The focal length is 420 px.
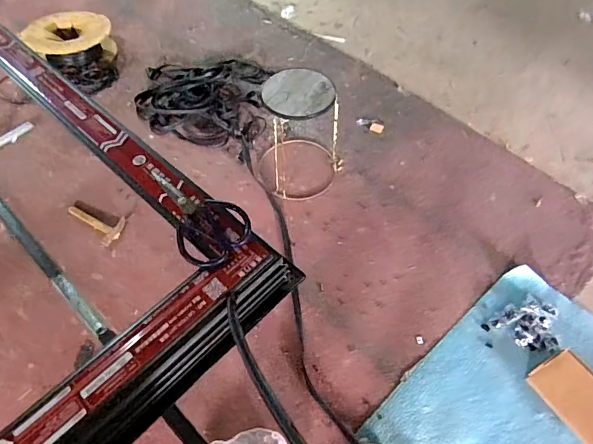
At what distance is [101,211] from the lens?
75.26 inches

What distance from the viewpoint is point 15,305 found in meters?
1.639

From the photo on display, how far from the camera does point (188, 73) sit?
2391 mm

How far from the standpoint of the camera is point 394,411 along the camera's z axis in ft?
4.638

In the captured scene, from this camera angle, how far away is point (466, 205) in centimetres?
206.0

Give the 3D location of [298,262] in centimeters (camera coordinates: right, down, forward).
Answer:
(0.8, 16.8, 175.3)

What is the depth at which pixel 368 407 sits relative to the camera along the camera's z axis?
1.431 meters

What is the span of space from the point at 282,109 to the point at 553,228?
130.5 cm

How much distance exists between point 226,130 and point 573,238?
168.7cm

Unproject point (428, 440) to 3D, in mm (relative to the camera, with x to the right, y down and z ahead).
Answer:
(427, 711, 1372)

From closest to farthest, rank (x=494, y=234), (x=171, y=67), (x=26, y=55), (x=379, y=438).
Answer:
(x=26, y=55) < (x=379, y=438) < (x=494, y=234) < (x=171, y=67)

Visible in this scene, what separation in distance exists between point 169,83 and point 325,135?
931mm

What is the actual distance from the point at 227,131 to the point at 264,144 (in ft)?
0.651

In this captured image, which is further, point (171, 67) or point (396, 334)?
point (171, 67)

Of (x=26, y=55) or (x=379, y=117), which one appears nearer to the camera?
(x=26, y=55)

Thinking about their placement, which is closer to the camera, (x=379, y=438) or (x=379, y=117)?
(x=379, y=438)

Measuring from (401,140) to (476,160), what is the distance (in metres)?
0.395

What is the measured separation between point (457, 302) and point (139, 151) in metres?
1.360

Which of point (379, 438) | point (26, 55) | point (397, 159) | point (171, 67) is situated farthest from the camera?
point (171, 67)

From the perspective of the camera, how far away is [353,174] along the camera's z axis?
6.666ft

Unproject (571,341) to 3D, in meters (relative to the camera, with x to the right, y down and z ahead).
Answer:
(1.004, 0.438, 1.544)

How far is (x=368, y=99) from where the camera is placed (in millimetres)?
2349

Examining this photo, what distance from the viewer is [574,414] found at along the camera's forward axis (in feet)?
4.576
